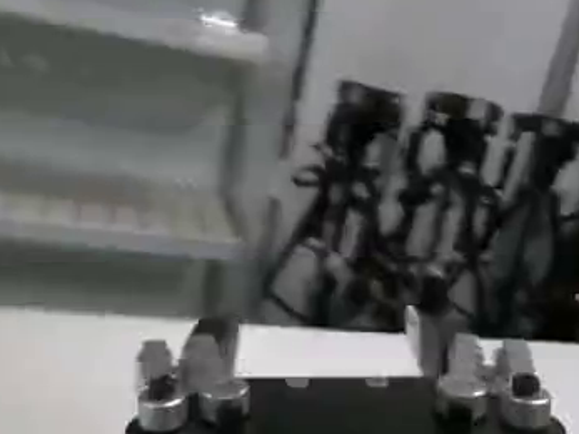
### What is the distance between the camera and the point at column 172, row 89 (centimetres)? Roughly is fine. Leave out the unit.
127

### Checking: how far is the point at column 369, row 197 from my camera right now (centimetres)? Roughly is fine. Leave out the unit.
112

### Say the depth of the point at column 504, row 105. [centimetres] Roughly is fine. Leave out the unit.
177

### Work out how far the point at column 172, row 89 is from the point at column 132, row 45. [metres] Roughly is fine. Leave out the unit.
0.13

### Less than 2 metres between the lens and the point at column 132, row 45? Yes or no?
yes

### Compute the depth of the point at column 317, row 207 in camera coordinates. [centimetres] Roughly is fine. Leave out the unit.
129

